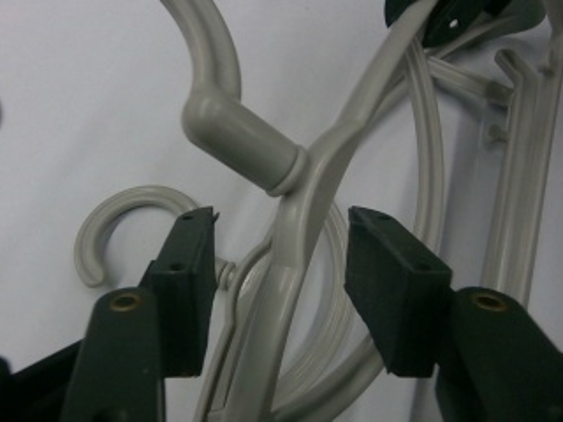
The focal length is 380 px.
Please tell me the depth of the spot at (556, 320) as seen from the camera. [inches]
6.7 in.
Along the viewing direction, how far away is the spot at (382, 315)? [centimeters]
8.2 cm.
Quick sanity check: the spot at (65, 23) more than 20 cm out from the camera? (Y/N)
Y.
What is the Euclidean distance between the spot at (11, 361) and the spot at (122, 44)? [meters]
0.211 m.
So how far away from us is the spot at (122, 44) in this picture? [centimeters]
26.0 cm.
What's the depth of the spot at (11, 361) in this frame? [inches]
6.4 in.
